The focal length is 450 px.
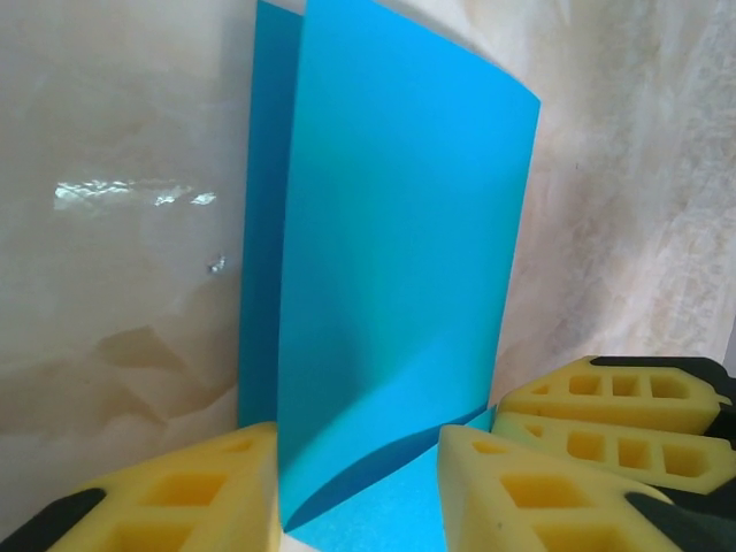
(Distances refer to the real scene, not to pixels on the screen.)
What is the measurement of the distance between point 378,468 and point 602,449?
0.058m

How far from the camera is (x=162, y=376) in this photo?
81mm

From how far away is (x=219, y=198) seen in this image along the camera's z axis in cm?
8.1

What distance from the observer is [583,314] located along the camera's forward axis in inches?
8.07

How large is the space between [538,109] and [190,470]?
5.42 inches

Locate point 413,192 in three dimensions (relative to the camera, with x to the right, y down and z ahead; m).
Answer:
(0.013, -0.021, 0.110)

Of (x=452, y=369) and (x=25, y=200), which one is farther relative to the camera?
(x=452, y=369)

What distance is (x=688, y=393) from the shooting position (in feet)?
0.392

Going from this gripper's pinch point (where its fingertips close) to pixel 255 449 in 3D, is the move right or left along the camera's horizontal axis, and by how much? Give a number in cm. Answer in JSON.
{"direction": "left", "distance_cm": 1.9}

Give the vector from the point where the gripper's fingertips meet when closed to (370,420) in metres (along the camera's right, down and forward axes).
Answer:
(0.002, 0.003, 0.025)

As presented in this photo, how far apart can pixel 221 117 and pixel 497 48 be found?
3.33 inches

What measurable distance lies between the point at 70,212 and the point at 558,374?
137mm

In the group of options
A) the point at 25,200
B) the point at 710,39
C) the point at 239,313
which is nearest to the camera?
the point at 25,200

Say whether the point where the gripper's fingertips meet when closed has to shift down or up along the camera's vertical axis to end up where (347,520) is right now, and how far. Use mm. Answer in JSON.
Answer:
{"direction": "down", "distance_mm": 32}

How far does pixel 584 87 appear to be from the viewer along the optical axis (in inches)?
6.31

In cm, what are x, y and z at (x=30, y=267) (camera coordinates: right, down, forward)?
(-4.8, -0.2, 6.5)

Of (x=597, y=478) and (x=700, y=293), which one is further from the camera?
(x=700, y=293)

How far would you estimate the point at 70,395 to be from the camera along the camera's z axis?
0.236ft

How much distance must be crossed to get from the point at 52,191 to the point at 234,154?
1.14 inches

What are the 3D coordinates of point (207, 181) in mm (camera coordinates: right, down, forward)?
(-27, -17, 79)

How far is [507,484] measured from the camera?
0.069 m

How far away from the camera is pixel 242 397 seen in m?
0.094

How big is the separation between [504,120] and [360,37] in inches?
2.22

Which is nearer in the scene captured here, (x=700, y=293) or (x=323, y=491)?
(x=323, y=491)

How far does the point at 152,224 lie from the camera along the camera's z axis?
0.074m

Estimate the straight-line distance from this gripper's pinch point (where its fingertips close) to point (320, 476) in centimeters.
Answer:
2.4

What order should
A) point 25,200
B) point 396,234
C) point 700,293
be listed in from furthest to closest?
point 700,293 > point 396,234 > point 25,200
